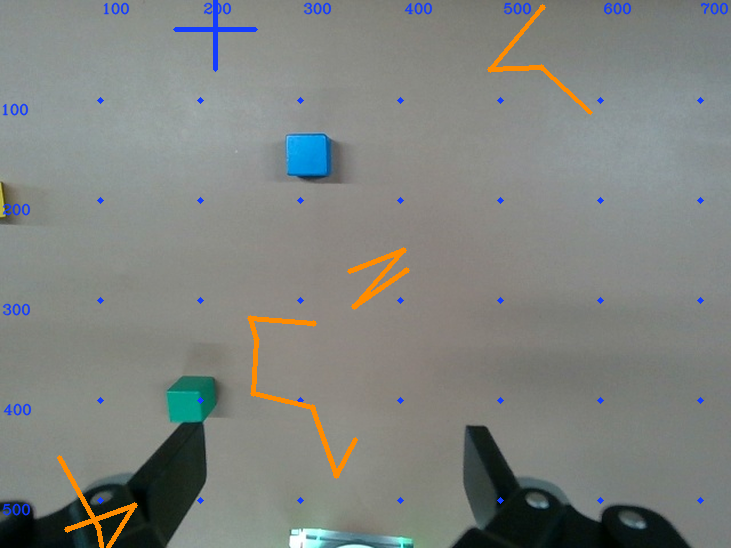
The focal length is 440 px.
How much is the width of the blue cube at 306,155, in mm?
55 mm
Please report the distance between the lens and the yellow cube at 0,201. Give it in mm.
609 mm
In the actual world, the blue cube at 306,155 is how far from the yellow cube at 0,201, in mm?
445 mm
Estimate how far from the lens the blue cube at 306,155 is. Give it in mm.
535 mm
